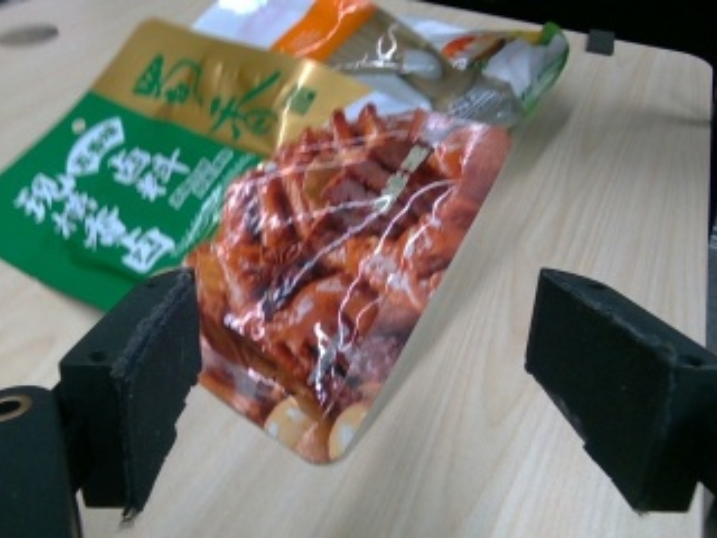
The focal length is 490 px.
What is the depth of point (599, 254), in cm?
23.6
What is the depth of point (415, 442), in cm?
17.2
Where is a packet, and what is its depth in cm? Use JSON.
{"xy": [348, 218], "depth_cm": 20.7}
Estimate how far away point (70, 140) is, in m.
0.267
